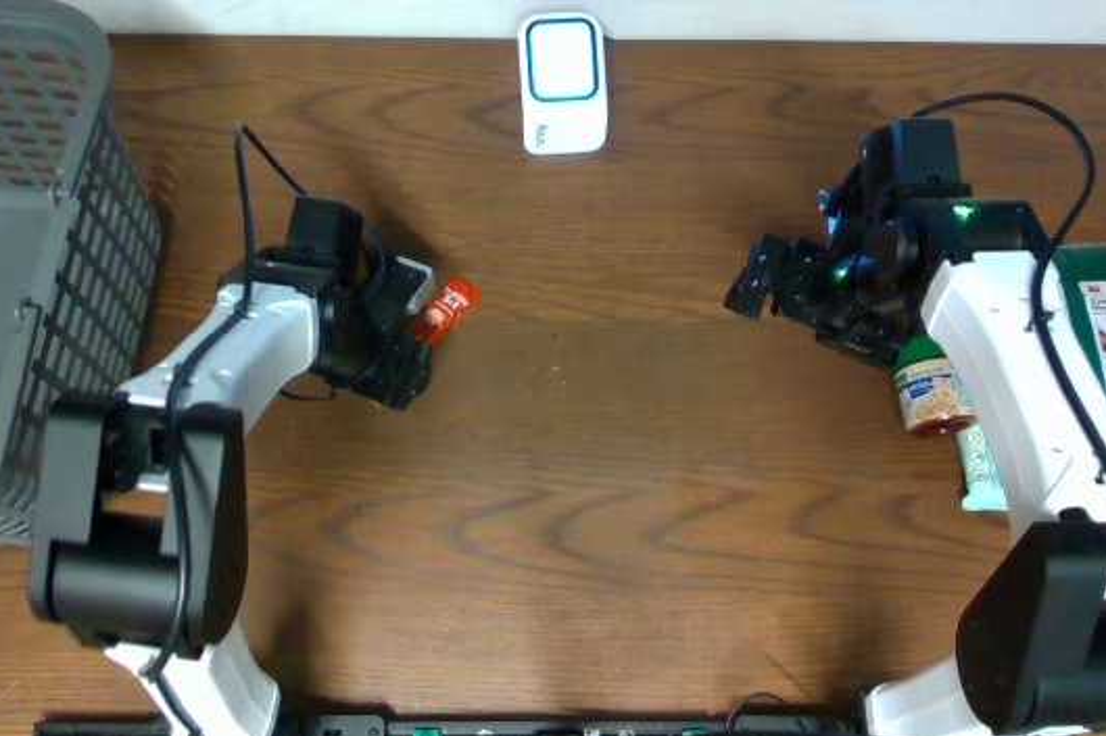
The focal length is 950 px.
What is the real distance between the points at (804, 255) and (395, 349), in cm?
34.9
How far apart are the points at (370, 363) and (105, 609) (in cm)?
37.5
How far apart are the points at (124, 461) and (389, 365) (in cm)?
34.0
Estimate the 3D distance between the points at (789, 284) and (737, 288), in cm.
8.2
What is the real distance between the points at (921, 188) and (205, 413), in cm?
47.2
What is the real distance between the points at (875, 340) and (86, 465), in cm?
57.0
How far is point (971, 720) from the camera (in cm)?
53.7
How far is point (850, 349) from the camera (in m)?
0.75
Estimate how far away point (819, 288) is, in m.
0.73
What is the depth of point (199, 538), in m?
0.47
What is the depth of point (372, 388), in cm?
83.1
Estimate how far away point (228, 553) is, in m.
0.50
